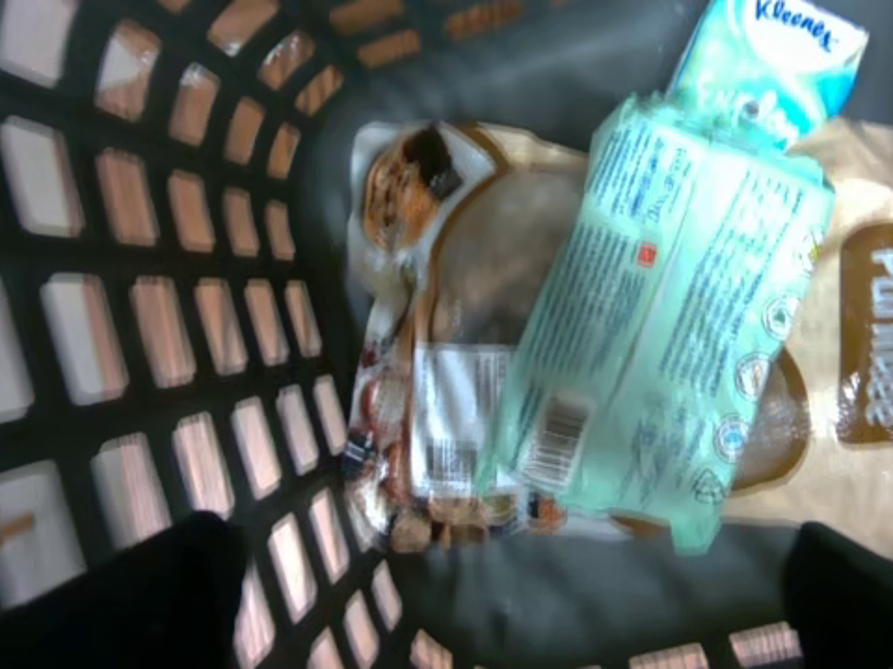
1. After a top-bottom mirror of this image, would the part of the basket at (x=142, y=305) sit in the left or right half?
left
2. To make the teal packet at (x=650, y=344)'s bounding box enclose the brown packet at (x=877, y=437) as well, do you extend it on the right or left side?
right
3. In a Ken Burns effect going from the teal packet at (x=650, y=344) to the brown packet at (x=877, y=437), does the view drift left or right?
right
